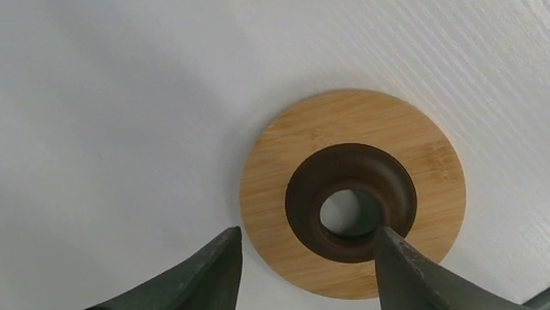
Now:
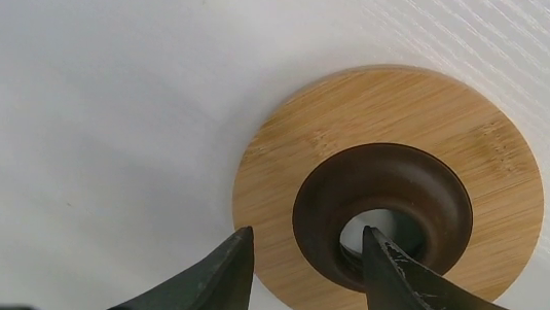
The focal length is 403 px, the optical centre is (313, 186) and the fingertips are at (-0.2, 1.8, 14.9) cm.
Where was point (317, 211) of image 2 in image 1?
[307, 187]
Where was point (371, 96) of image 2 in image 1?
[360, 109]
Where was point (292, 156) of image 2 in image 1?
[296, 143]
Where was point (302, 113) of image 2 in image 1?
[309, 113]
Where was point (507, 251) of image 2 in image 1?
[437, 239]
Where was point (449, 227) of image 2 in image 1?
[400, 212]
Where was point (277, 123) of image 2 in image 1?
[290, 116]
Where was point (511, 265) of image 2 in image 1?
[438, 250]
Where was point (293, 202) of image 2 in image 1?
[289, 178]
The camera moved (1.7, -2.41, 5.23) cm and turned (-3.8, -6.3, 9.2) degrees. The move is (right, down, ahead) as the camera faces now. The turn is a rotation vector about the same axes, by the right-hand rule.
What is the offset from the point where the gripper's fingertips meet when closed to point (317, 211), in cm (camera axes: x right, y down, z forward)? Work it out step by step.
In image 1: (307, 187)
Lens distortion: small
Corrected for the turn = (307, 187) rotated by (3.8, 6.3, -9.2) degrees = (349, 158)
Disparity in y = 158 − 211 = -53 px
Pixels from centre = 158 − 186 = -28 px
Depth = (focal length × move down − pixels from centre × move ahead) ÷ disparity = (403 × (-2.41) − (-28) × 5.23) ÷ (-53) = (-971.23 − (-146.44)) ÷ (-53) = -824.79 ÷ (-53) = 15.6 cm
Right of the camera = (x − centre x) × depth ÷ focal length = (317 − 313) × 15.6 ÷ 403 = 0.2 cm
Down from the camera = (y − centre y) × depth ÷ focal length = (211 − 186) × 15.6 ÷ 403 = 1.0 cm
Offset = (right, down, depth) − fingertips = (0.2, 1.0, 15.6) − (-0.2, 1.8, 14.9) = (0.4, -0.8, 0.7) cm
If I closed now, would that point be between the fingertips? maybe
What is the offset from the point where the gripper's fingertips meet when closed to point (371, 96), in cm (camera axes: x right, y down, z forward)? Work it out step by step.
In image 1: (360, 109)
Lens distortion: small
Corrected for the turn = (360, 109) rotated by (3.8, 6.3, -9.2) degrees = (391, 69)
Disparity in y = 69 − 96 = -27 px
Pixels from centre = 69 − 186 = -117 px
Depth = (focal length × move down − pixels from centre × move ahead) ÷ disparity = (403 × (-2.41) − (-117) × 5.23) ÷ (-27) = (-971.23 − (-611.91)) ÷ (-27) = -359.32 ÷ (-27) = 13.3 cm
Right of the camera = (x − centre x) × depth ÷ focal length = (371 − 313) × 13.3 ÷ 403 = 1.9 cm
Down from the camera = (y − centre y) × depth ÷ focal length = (96 − 186) × 13.3 ÷ 403 = -3.0 cm
Offset = (right, down, depth) − fingertips = (1.9, -3.0, 13.3) − (-0.2, 1.8, 14.9) = (2.1, -4.8, -1.6) cm
If I closed now, would that point be between the fingertips? no
